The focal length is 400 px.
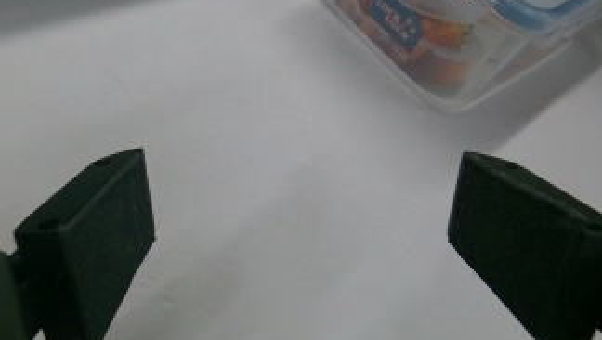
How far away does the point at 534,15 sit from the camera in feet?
0.537

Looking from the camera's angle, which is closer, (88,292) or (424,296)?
(88,292)

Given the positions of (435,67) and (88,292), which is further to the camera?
(435,67)

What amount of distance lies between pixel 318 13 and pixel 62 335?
0.220m

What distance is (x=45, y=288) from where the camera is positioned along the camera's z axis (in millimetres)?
68

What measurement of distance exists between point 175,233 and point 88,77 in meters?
0.084

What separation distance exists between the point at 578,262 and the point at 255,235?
0.104 meters

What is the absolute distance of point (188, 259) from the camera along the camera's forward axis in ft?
0.463

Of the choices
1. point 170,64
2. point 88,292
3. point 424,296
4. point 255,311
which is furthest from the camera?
point 170,64

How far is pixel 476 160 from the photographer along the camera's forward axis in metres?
0.101

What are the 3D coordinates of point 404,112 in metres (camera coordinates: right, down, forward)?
(0.054, -0.030, 0.219)

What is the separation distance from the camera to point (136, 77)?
179 mm

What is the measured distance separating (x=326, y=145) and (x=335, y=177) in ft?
0.057

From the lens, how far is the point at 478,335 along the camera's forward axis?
0.522 ft

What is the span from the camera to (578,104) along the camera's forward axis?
0.273 m

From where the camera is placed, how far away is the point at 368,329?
147mm

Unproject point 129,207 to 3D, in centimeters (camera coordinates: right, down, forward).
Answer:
(-3.9, 0.8, 8.9)

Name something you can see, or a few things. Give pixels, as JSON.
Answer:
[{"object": "box", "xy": [478, 25]}]
